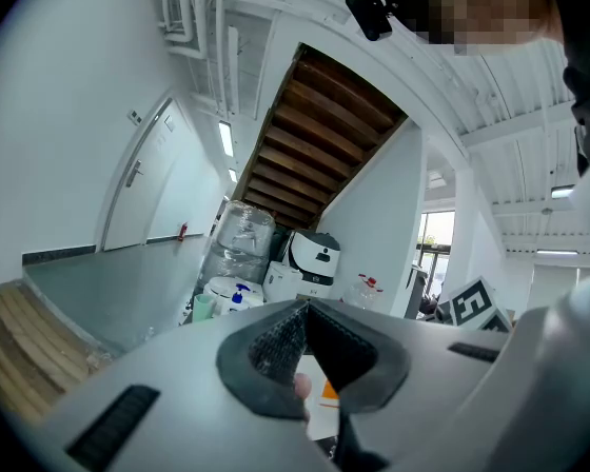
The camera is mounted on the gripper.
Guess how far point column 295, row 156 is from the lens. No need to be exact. Depth: 1.82 m.
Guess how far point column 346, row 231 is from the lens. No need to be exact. Depth: 1.81 m.
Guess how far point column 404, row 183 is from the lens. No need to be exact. Depth: 1.19 m.
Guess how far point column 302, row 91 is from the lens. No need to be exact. Depth: 1.15 m.
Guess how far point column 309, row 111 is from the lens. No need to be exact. Depth: 1.35 m.
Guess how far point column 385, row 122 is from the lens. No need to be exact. Depth: 1.25 m.
